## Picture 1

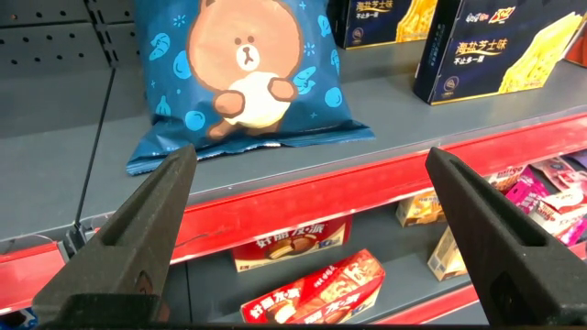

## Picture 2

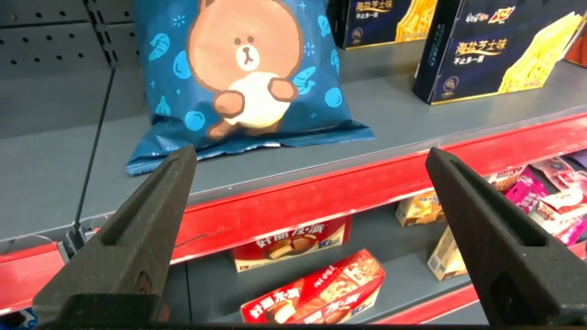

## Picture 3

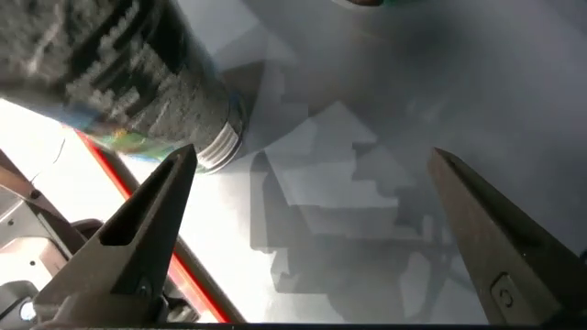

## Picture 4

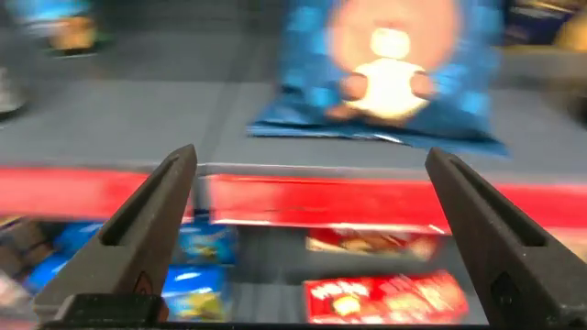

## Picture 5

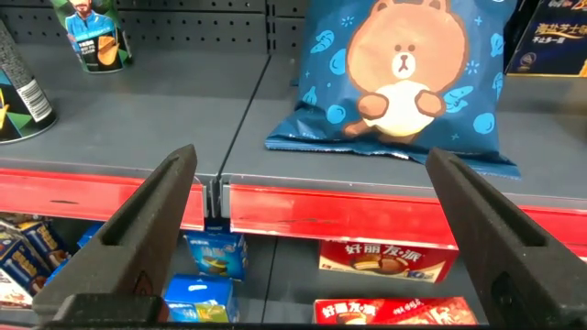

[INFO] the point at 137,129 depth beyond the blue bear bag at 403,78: 7 centimeters
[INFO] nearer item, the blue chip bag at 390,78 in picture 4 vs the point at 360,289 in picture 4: The blue chip bag at 390,78 in picture 4
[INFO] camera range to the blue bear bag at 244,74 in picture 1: 23 centimeters
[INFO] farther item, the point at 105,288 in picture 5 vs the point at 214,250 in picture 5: The point at 214,250 in picture 5
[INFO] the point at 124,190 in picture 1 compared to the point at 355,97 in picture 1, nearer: The point at 124,190 in picture 1
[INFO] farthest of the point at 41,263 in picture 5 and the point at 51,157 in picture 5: The point at 41,263 in picture 5
